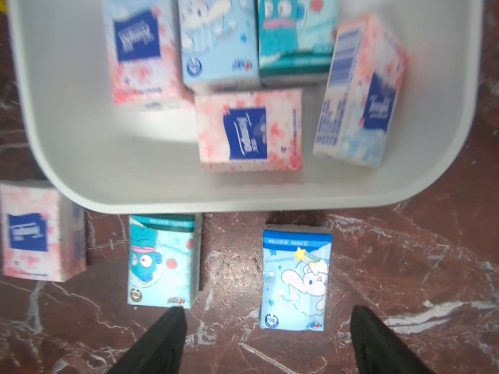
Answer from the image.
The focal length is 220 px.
(1) How would you describe where the box at (369, 65) is, relative to the fingers, on all three gripper axes? Roughly is fine.
Solution: Right: 2 inches, up: 4 inches, forward: 3 inches
(2) How far in front of the tool tip does the light blue cartoon pack at (297, 247) sit along the gripper's axis, ignoring sideways offset? Roughly is fine.
Solution: Roughly 3 inches
(3) am I lined up on the light blue cartoon pack at (297, 247) to within 0.5 inches
Answer yes or no.
Solution: No
